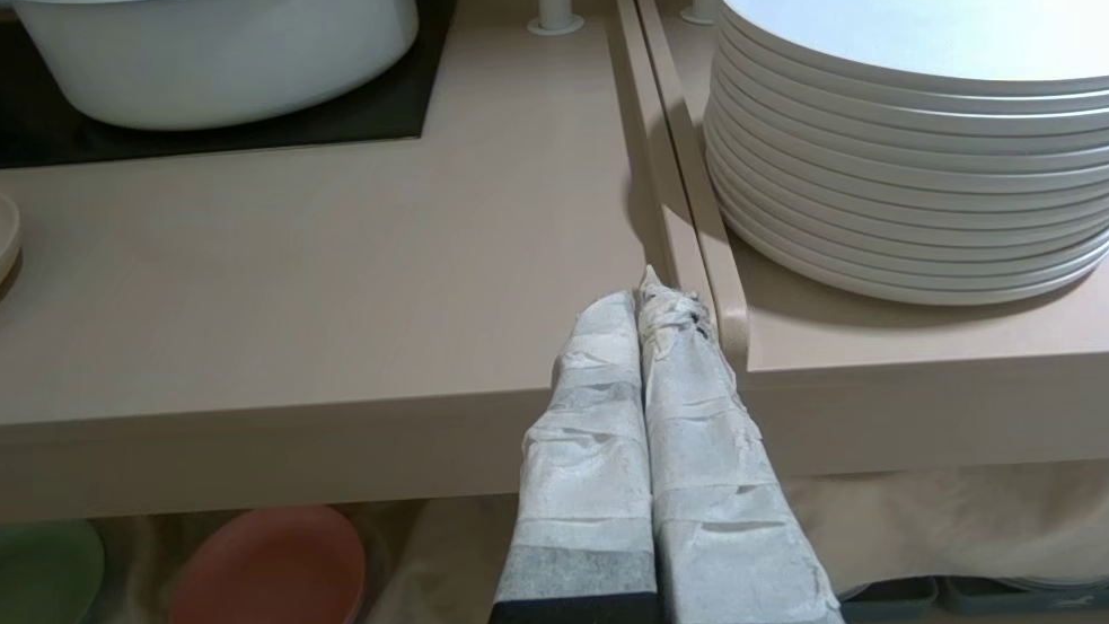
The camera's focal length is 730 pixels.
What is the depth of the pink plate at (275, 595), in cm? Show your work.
True size ~ 18.8 cm
Edges: (175, 595), (362, 595)
Apparent size = 362 - 175 = 187 px
Depth = focal length * true size / apparent size = 730 * 18.8 / 187 = 73.4 cm
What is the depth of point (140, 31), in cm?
49.5
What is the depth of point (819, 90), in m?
0.311
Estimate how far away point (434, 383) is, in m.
0.352
